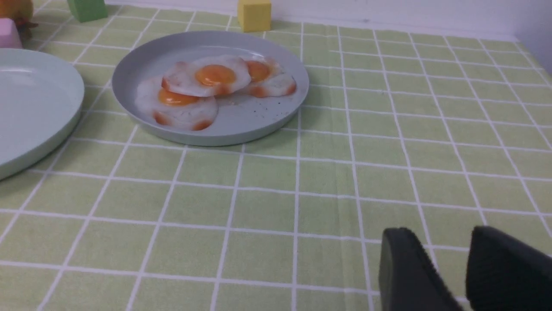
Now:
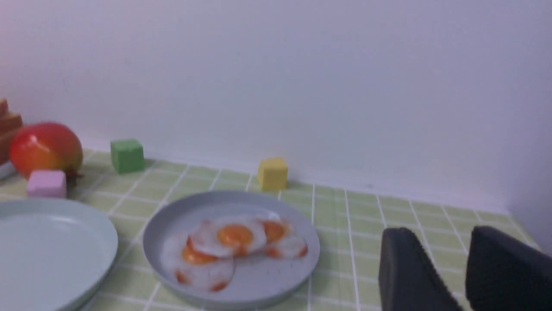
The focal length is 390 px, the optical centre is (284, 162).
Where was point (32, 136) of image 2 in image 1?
out of view
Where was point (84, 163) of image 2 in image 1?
[37, 12]
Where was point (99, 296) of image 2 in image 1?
[73, 141]
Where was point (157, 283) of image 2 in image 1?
[134, 126]
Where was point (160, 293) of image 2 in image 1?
[139, 135]
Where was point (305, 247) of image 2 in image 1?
[294, 84]
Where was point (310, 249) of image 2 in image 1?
[298, 86]
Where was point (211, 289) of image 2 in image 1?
[194, 128]
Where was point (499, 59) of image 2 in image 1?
out of view
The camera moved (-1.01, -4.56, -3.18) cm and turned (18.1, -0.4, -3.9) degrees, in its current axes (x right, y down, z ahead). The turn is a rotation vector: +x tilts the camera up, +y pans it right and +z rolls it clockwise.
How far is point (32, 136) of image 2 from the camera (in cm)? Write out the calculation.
Same point in image 1: out of view, so can't triangulate
Estimated depth ≈ 45.9 cm
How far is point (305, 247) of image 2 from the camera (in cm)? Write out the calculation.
Same point in image 1: (294, 84)
Lens distortion: small
With the camera's turn undone = (294, 84) rotated by (-18.1, 0.4, 3.9) degrees = (298, 209)
Parallax in y = 209 - 247 = -38 px
Pixels from centre = 209 - 162 = 47 px
Depth = (focal length · move down - pixels from centre · move ahead) / parallax = (390 · (-4.56) - 47 · (-3.18)) / (-38) = (-1778.4 - (-149.46)) / (-38) = -1628.94 / (-38) = 42.9 cm
